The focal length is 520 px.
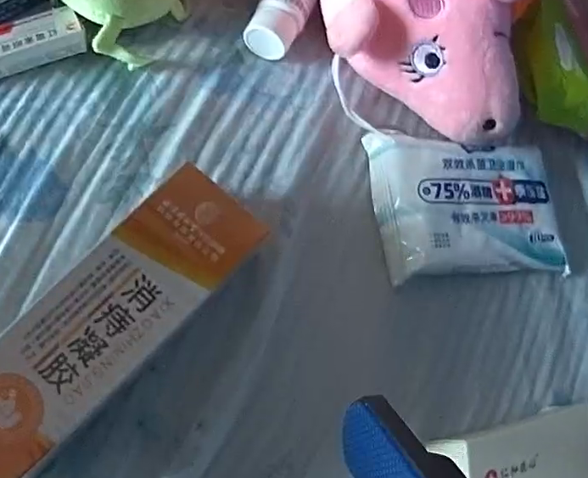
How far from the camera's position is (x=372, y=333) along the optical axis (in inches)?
9.22

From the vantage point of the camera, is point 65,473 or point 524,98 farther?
point 524,98

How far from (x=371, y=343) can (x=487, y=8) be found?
6.72 inches

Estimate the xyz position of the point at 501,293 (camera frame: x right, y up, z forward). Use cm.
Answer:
(11.4, -2.8, 26.7)

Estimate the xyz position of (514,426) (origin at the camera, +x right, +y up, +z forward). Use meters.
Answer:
(0.109, -0.084, 0.220)

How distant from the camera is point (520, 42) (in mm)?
279

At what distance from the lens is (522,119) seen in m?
0.30

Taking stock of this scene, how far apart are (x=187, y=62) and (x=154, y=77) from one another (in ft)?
0.07

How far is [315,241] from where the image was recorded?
0.24 meters

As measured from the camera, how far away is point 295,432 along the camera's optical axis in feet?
0.67

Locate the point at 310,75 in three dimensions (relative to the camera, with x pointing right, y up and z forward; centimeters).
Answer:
(1.2, 9.1, 28.7)

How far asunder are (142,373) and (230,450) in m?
0.04

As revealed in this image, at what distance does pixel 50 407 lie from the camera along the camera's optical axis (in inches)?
6.31

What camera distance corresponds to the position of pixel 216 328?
208mm

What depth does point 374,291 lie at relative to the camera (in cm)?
24.4

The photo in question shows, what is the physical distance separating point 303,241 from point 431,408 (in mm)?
98

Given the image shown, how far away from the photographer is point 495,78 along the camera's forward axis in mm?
244

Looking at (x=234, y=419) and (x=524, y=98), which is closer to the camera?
(x=234, y=419)

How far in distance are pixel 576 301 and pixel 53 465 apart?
0.28 meters

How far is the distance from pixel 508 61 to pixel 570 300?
136mm

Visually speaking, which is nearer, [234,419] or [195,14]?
[234,419]
